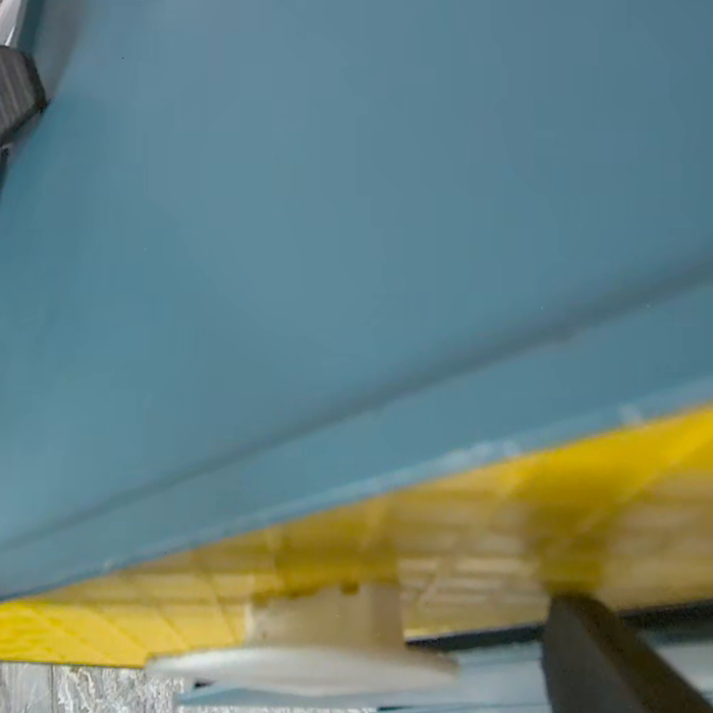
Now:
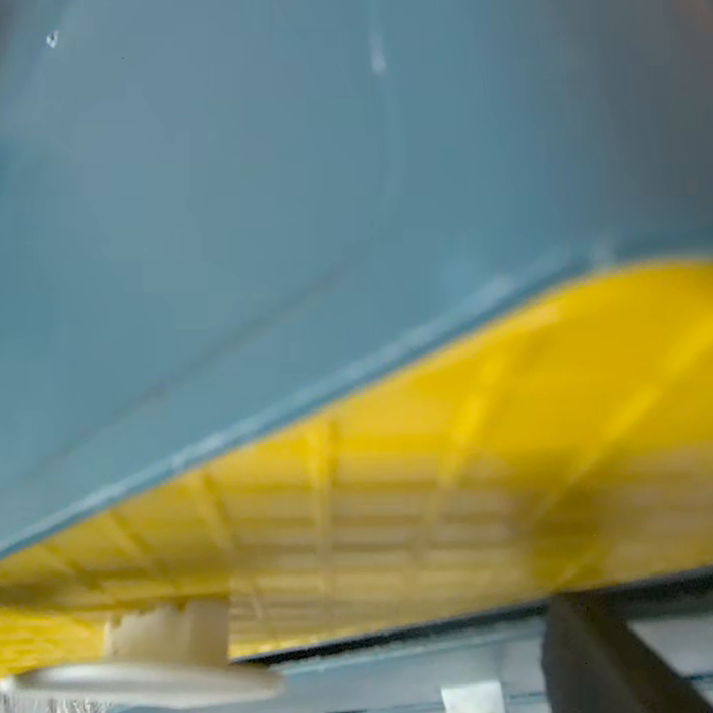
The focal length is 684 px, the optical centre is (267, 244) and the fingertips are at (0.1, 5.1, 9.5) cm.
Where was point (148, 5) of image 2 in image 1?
out of view
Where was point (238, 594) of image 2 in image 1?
[420, 577]
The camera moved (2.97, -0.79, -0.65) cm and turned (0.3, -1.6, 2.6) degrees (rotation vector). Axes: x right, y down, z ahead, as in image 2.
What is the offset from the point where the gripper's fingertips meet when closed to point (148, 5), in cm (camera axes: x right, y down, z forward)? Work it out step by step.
Match in image 1: out of view, so can't triangulate
Depth by eye ≈ 10.5 cm
Right of the camera ≈ -1.8 cm
Down from the camera ≈ -3.4 cm
Offset = (right, down, depth) - fingertips = (-1.8, -3.4, 10.5) - (0.1, 5.1, 9.5) = (-1.9, -8.5, 1.0) cm
Between the fingers? no
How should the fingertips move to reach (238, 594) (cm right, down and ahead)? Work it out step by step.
Match in image 1: (420, 577)
Lens distortion: small
Without the rotation = (420, 577) rotated by (-0.3, 1.6, -2.6) degrees = (456, 576)
Disparity in x = 456 - 238 = 218 px
Pixels from centre = 456 - 267 = 189 px
Depth = (focal length × move right - pixels from centre × move ahead) / disparity = (684 × 2.97 - 189 × (-0.65)) / 218 = (2031.48 - (-122.85)) / 218 = 2154.33 / 218 = 9.9 cm
Right of the camera ≈ -0.4 cm
Down from the camera ≈ 4.7 cm
Offset = (right, down, depth) - fingertips = (-0.4, 4.7, 9.9) - (0.1, 5.1, 9.5) = (-0.5, -0.4, 0.4) cm
Between the fingers? yes
